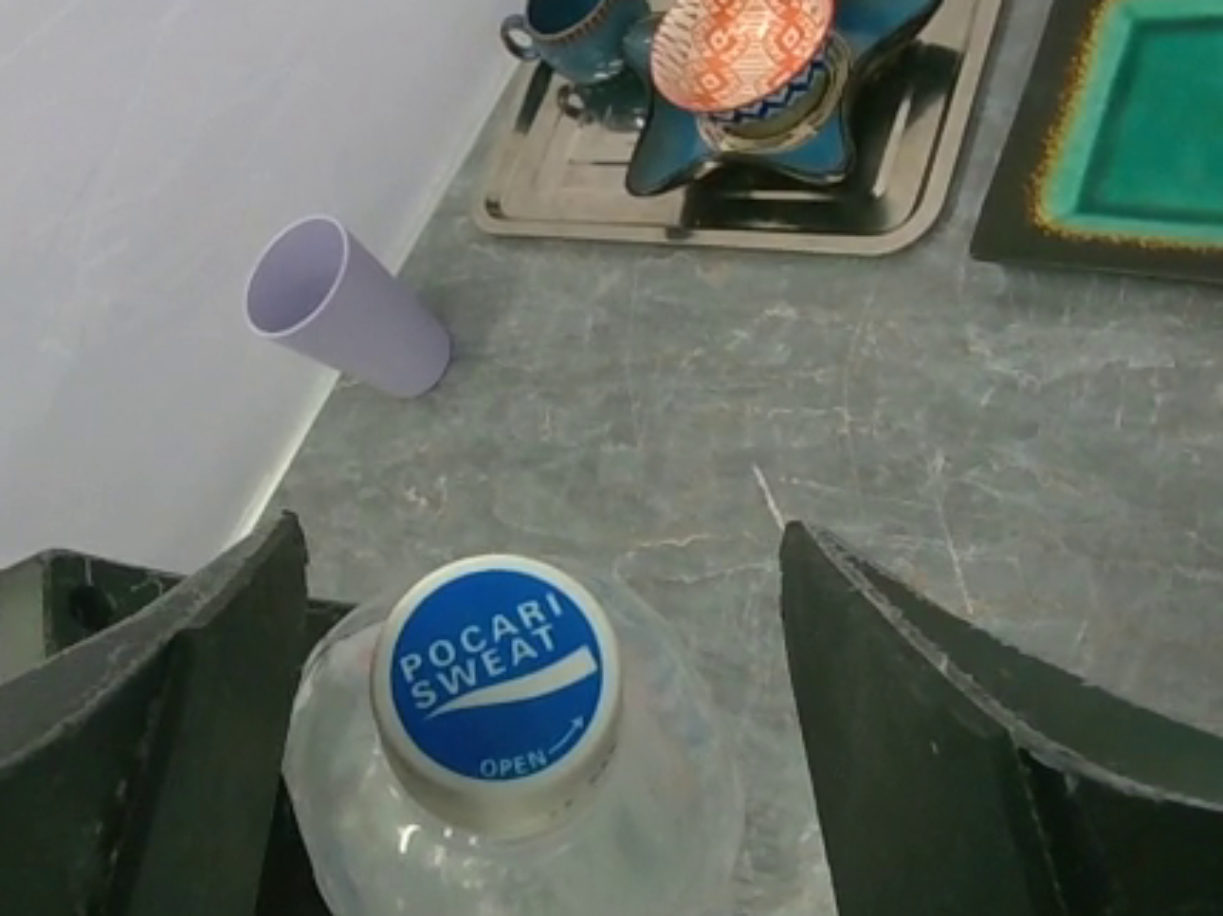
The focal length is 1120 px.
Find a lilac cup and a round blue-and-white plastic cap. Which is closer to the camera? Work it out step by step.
Lilac cup: at (325, 302), depth: about 67.2 cm
Round blue-and-white plastic cap: at (496, 658), depth: about 12.4 cm
Depths: 12.4 < 67.2
Closer to the camera: round blue-and-white plastic cap
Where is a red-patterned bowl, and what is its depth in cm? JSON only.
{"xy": [738, 49], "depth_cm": 71.3}
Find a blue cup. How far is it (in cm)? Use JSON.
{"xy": [584, 4], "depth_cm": 79.7}
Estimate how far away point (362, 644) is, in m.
0.181
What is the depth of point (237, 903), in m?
0.115
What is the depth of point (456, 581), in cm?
12.7
